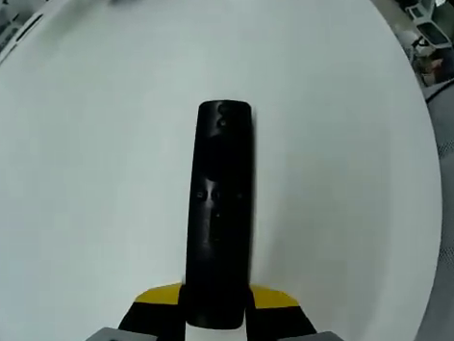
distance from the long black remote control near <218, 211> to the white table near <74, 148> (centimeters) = 14.9
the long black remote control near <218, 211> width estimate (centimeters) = 3.7
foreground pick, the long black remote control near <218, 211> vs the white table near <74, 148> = long black remote control
